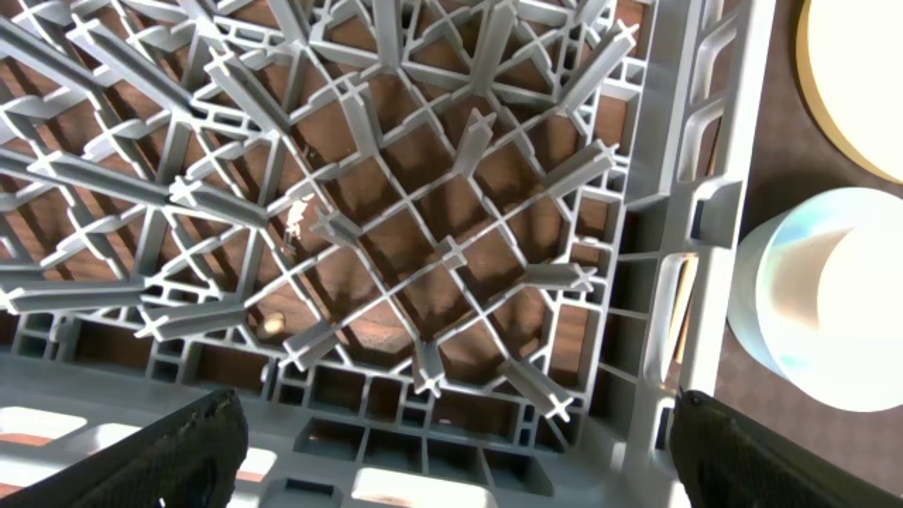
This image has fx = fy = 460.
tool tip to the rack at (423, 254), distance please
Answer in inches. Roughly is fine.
Estimated at 7 inches.

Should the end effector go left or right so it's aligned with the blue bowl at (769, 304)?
Going by the photo, right.

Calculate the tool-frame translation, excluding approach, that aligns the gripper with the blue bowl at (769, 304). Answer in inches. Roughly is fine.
It's 6 inches right and 2 inches down.

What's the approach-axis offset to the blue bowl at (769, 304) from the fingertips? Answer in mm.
Roughly 128 millimeters ahead of the tips.

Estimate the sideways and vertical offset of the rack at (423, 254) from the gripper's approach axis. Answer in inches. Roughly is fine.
It's 1 inch left and 2 inches down in the gripper's frame.

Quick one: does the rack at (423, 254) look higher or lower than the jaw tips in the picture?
The rack at (423, 254) is higher in the picture.

